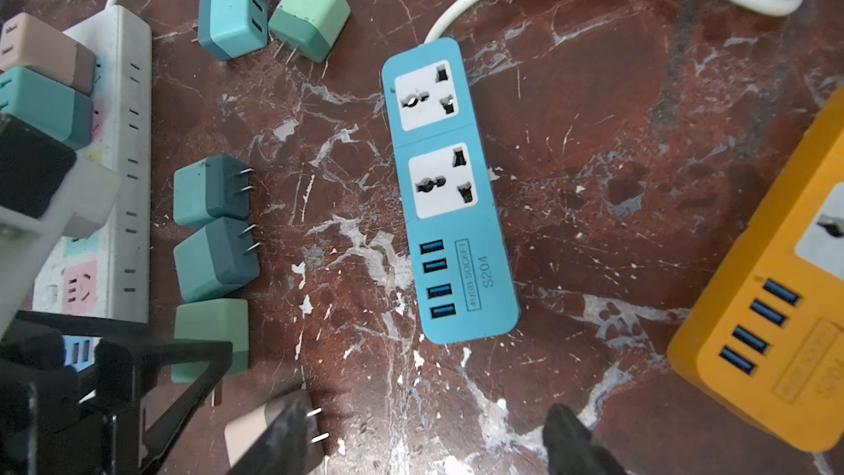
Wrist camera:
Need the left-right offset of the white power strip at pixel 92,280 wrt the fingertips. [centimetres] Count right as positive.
-24.0
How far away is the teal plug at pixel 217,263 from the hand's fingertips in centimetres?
19.1
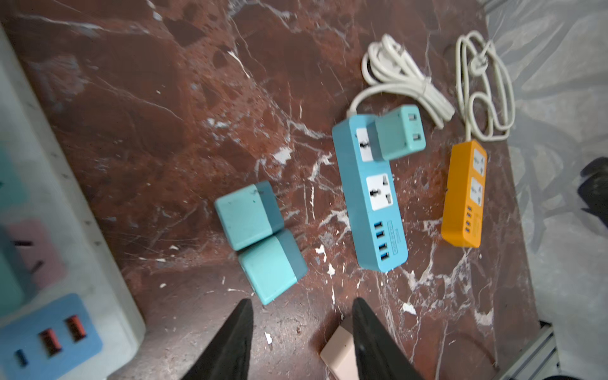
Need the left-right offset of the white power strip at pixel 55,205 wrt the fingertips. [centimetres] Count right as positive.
-13.4
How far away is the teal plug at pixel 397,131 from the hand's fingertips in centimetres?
17.3
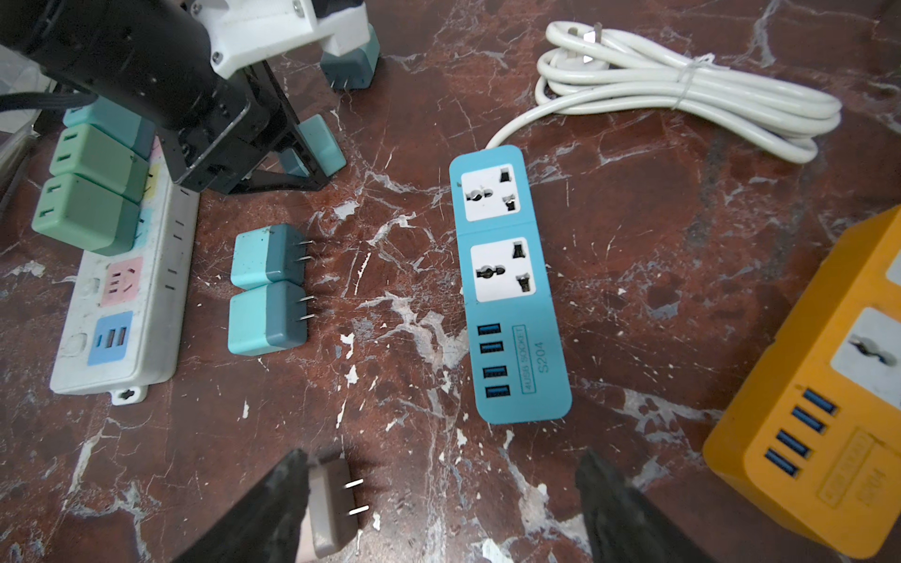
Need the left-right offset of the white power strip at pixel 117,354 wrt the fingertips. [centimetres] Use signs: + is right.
-23.3
